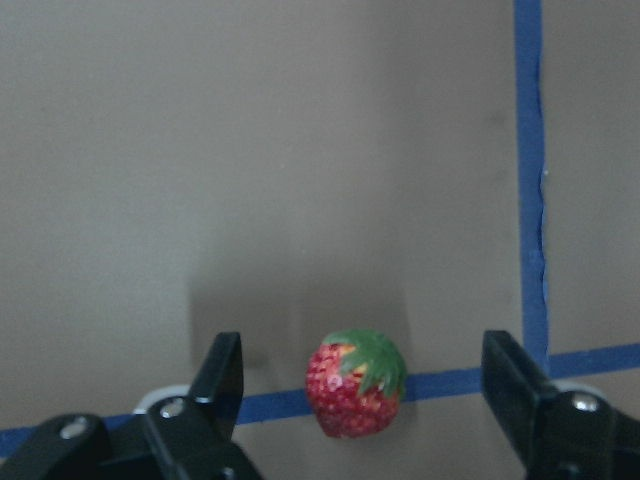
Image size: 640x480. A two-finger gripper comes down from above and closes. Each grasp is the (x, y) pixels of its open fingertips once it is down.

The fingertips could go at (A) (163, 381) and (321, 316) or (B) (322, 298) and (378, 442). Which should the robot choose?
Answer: B

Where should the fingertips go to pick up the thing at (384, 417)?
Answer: [[275, 403], [427, 340]]

